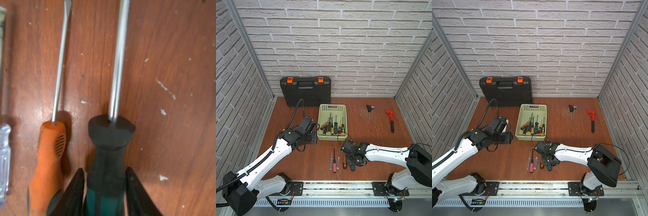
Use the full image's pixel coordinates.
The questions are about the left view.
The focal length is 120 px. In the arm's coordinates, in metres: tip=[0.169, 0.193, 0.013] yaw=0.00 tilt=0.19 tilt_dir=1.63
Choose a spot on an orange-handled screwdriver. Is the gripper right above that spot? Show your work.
Orange-handled screwdriver: pixel (48, 164)
Where the gripper would land: (108, 175)
Gap right in the image ≈ -0.040 m
Gap up in the image ≈ 0.018 m
Image right, in the arm's axes = (cos(yaw), sin(yaw)) = (cos(0.00), sin(0.00)) = (1.000, 0.000)
Image up, in the arm's axes = (-sin(yaw), cos(yaw)) = (0.000, 1.000)
Move = gap right × image right + gap up × image up = -0.040 × (1.000, 0.000) + 0.018 × (0.000, 1.000) = (-0.040, 0.018) m
New position = tip + move = (0.169, 0.193) + (-0.040, 0.018) = (0.129, 0.211) m
Distance to move = √((-0.040)² + 0.018²) = 0.044 m
Lined up (within 0.02 m)? 0.044 ≥ 0.02, so no
